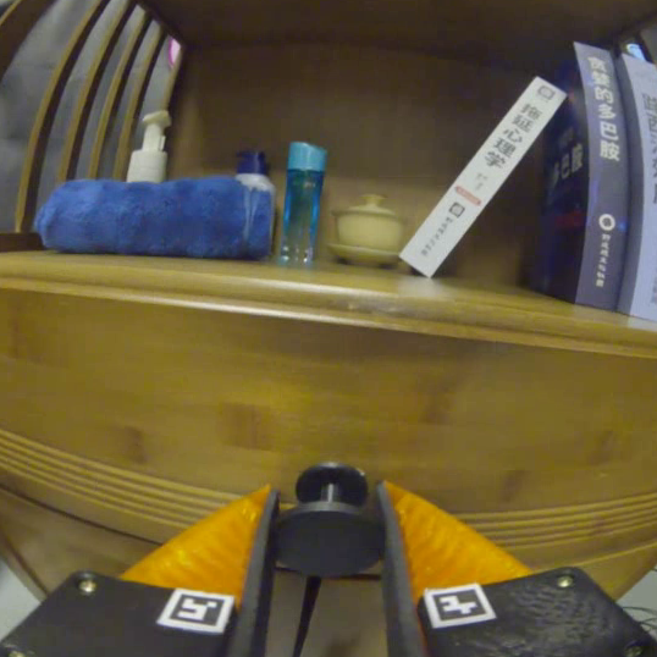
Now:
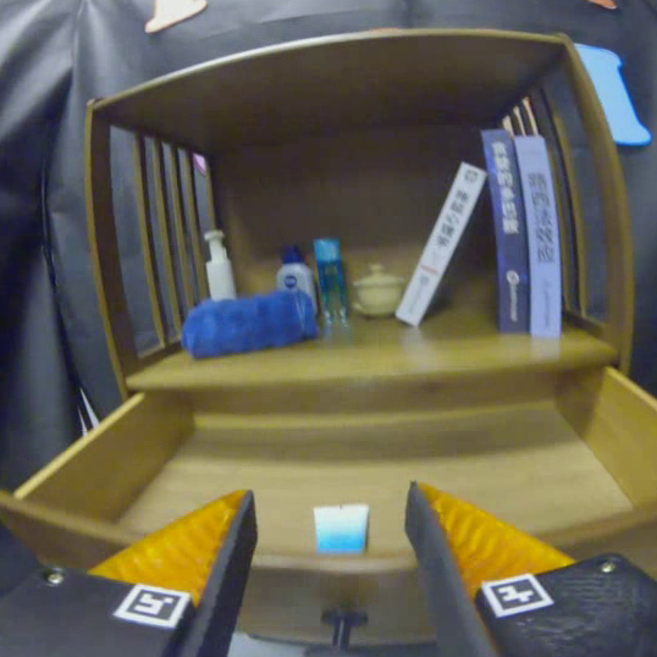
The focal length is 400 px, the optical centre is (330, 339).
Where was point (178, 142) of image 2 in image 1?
[159, 13]
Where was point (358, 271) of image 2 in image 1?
[344, 201]
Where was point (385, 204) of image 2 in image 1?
[397, 132]
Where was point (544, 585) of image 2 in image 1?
on the gripper
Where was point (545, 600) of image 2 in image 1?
on the gripper
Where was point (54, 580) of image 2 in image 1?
on the gripper
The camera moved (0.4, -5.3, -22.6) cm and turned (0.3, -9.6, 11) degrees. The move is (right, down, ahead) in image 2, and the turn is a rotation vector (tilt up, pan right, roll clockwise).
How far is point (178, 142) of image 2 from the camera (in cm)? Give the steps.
Same point in image 1: (159, 13)
Lens distortion: too large to triangulate
Estimated depth: about 56.5 cm
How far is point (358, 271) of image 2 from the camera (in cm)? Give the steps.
Same point in image 1: (344, 201)
Lens distortion: too large to triangulate
Estimated depth: about 70.0 cm
